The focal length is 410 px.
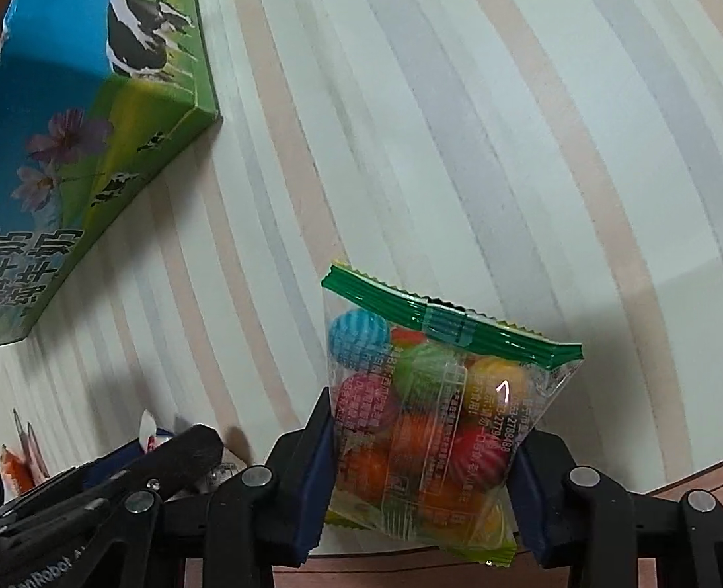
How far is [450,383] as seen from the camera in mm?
84

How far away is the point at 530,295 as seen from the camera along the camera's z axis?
120 mm

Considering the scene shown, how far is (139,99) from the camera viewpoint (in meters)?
0.126

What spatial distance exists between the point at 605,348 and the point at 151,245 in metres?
0.208

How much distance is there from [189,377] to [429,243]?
134 mm

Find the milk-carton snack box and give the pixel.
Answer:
(59, 96)

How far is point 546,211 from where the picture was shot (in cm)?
11.6

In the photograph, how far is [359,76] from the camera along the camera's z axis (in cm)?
13.8

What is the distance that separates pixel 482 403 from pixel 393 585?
0.128m

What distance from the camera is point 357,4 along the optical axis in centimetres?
13.7

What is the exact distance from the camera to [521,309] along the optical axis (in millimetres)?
121

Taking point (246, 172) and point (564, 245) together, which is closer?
point (564, 245)

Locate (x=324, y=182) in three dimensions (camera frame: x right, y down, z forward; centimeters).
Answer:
(-1.4, -4.1, 14.7)

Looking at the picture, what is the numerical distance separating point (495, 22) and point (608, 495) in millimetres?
147

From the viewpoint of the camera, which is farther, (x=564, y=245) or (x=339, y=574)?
(x=339, y=574)

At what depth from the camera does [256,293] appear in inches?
6.44

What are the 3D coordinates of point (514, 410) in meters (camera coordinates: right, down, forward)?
(0.033, 0.025, 0.082)
